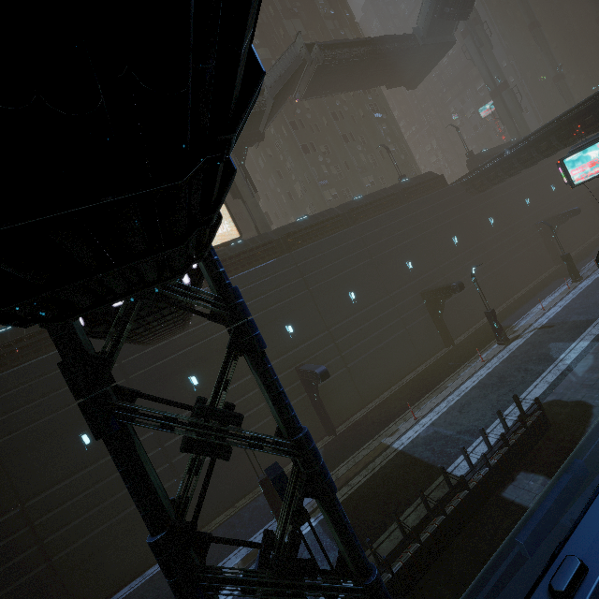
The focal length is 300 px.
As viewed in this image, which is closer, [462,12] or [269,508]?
[269,508]

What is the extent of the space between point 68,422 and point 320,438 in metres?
14.0

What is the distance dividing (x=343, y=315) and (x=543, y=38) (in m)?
60.4

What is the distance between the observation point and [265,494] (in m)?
13.1

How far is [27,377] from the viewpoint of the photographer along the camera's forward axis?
47.7ft

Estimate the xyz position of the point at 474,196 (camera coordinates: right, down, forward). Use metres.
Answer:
(16.70, -9.90, 28.66)

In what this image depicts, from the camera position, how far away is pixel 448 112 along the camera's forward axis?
64438 mm

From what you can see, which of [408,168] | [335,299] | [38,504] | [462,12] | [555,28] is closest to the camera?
[38,504]

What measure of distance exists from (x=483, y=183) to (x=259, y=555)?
31097mm

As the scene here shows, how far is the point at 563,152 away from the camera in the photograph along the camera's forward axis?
35469mm

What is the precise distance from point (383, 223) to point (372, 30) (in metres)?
72.7

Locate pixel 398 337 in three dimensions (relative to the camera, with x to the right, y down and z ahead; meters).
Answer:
(7.48, 2.87, 22.69)

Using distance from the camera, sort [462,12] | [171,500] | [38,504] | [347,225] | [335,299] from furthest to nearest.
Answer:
[462,12] → [347,225] → [335,299] → [38,504] → [171,500]

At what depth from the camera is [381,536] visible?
10688 millimetres

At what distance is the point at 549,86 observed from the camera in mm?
58094

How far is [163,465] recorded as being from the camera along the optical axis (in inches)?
633

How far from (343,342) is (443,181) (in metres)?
18.7

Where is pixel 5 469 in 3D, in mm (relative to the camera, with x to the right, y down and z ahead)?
(-13744, 7932, 13984)

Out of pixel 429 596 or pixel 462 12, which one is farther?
pixel 462 12

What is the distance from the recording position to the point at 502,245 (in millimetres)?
28734

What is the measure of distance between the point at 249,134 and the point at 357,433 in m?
24.3

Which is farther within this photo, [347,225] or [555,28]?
[555,28]

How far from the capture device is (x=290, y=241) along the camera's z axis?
2125 centimetres
